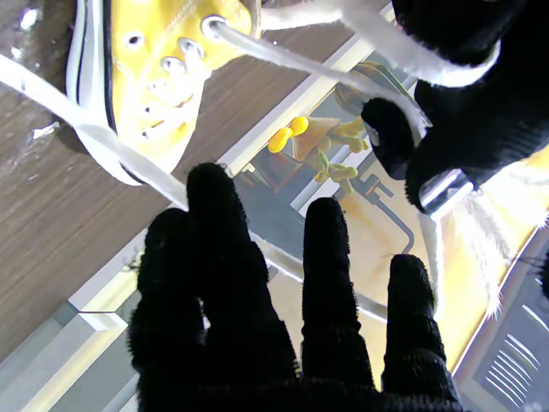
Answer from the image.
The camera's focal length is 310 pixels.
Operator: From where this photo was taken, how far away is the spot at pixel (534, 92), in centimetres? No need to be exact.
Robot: About 8 cm from the camera.
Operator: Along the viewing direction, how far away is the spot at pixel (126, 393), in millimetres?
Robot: Its depth is about 471 mm.
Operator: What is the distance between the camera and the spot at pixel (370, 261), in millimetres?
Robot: It's about 542 mm away.
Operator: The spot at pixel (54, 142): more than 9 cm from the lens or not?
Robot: Yes.
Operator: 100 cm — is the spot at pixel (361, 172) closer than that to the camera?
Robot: Yes.
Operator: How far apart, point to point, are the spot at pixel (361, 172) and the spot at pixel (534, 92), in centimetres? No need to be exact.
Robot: That's roughly 49 cm.
